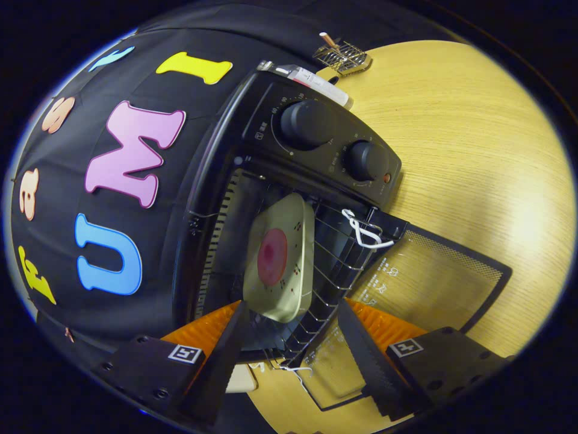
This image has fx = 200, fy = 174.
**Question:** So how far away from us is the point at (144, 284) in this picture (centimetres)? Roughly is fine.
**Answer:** 53

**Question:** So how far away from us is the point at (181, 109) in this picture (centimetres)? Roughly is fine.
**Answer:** 49

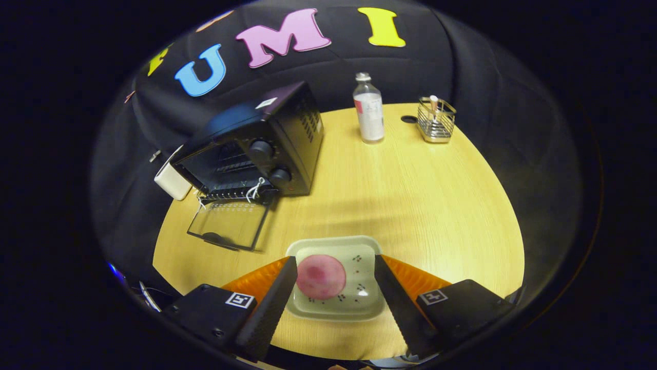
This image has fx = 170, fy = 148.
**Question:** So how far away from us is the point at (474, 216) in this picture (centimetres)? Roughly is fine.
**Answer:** 22

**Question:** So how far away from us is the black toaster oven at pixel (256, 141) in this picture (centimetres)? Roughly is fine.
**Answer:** 22

